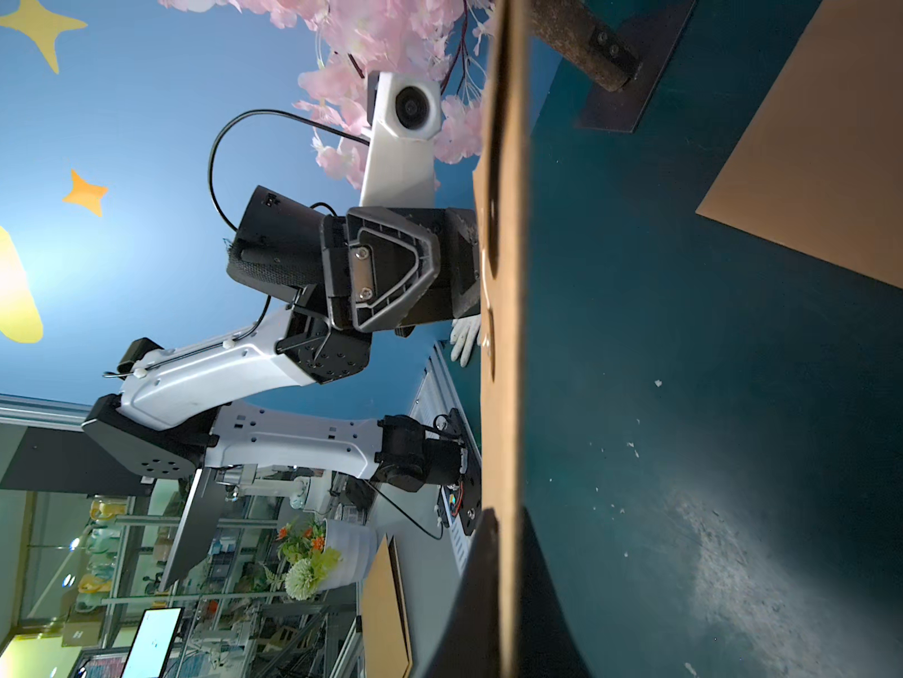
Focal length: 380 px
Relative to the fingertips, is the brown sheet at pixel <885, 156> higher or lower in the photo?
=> Higher
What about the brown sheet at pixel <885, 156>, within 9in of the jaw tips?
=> No
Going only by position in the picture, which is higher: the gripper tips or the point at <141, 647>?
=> The gripper tips
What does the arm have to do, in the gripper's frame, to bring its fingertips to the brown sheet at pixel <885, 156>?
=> 9.7in to the right / 2.5in up / 7.8in forward
